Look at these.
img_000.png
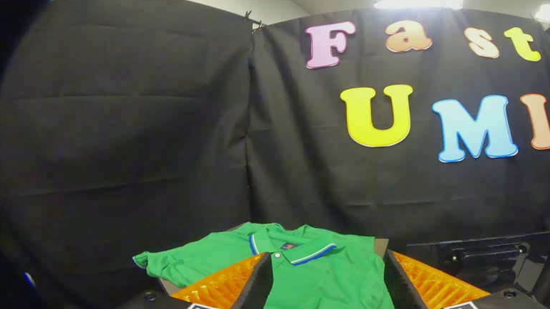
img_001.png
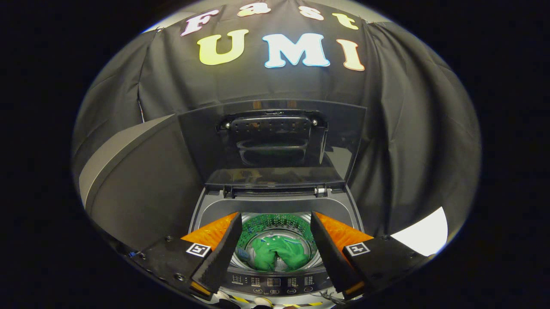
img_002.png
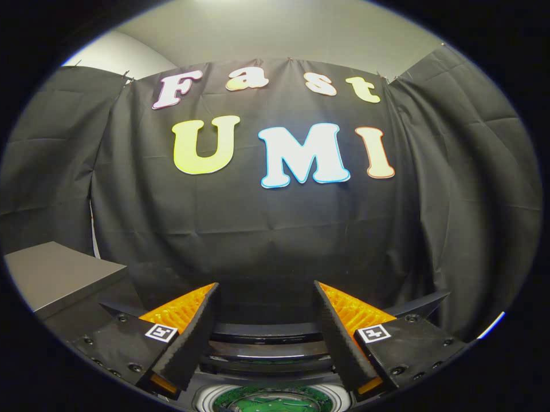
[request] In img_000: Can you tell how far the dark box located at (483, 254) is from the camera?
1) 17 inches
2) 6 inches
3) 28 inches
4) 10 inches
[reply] 4
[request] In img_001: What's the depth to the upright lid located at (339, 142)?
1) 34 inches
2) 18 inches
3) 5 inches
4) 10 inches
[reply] 4
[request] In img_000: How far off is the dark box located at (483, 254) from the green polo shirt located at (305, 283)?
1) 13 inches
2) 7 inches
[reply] 1
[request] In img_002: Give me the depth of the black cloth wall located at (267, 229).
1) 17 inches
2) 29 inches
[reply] 2
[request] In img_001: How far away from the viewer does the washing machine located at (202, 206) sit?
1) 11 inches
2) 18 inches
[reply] 1
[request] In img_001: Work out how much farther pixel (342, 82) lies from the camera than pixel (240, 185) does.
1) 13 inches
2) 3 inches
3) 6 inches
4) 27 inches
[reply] 1
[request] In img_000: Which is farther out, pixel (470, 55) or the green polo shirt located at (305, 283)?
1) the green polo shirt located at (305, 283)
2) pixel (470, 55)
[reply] 2
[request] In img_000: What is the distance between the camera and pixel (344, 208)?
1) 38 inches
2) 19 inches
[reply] 1
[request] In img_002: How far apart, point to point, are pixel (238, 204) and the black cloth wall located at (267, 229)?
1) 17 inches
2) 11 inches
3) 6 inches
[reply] 3
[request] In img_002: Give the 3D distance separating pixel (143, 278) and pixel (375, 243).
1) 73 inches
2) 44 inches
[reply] 2
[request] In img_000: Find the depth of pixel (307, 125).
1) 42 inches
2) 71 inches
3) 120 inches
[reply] 1
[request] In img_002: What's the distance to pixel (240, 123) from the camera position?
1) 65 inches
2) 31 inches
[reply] 2
